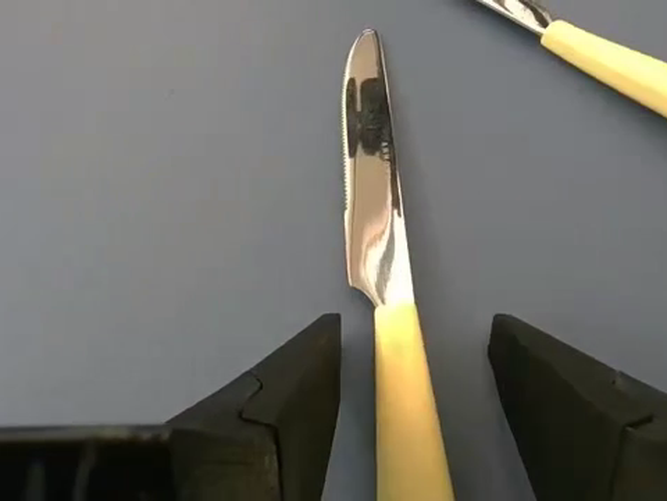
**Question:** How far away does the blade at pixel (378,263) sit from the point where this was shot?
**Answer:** 10.5 cm

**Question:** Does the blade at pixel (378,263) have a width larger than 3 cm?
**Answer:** no

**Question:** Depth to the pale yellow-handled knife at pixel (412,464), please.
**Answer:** 8.3 cm

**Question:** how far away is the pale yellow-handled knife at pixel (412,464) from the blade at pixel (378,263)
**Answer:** 4.3 cm

